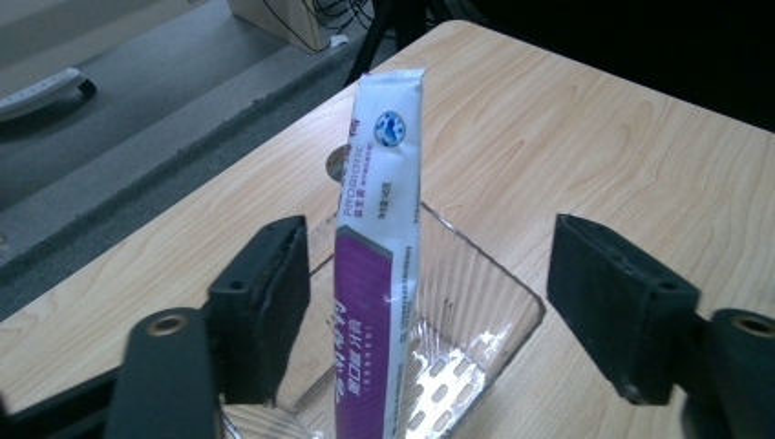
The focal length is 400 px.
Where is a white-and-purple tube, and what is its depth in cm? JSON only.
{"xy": [377, 216], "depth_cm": 15.6}
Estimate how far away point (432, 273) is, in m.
0.20
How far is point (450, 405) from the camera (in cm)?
22.8
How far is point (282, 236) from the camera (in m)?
0.09
